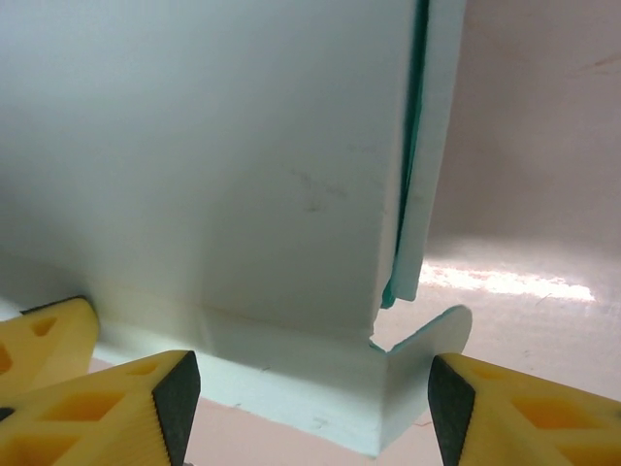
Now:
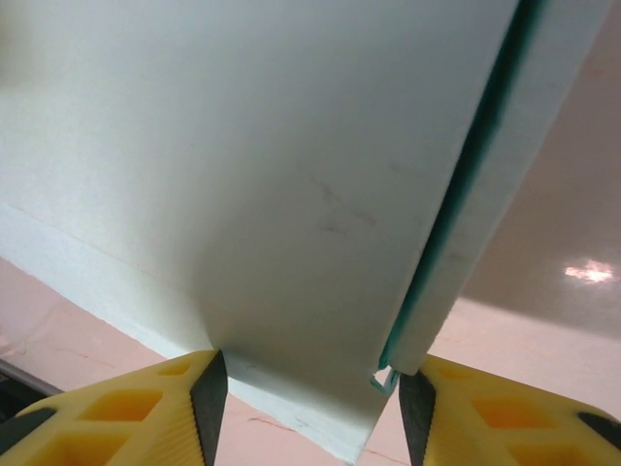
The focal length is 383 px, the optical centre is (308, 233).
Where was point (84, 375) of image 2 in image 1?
hidden
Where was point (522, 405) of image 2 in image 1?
on the gripper
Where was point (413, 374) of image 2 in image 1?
on the gripper
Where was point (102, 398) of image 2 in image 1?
on the gripper
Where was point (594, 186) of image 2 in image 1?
[522, 135]
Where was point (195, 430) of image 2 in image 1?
on the gripper
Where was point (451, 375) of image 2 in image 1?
on the gripper
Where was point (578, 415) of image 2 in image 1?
on the gripper
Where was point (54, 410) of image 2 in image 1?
on the gripper
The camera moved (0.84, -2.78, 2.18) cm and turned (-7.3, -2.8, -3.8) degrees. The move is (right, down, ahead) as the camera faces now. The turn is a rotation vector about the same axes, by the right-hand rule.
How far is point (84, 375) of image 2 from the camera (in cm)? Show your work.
Same point in image 1: hidden, so can't triangulate
Depth by eye ~ 24.4 cm
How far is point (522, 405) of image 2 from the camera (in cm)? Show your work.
Same point in image 1: it moves with the camera, so can't triangulate
Depth by eye ~ 6.8 cm
